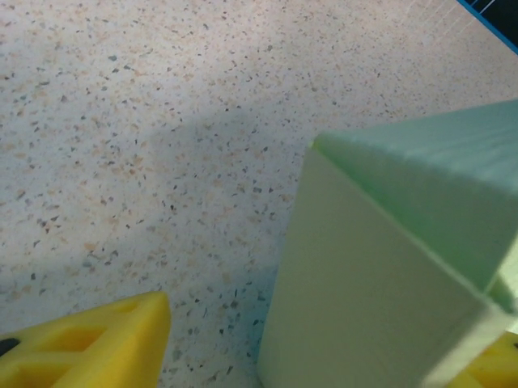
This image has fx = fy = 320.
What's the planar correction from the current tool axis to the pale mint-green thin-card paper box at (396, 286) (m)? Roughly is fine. right 0.02 metres; up 0.04 metres
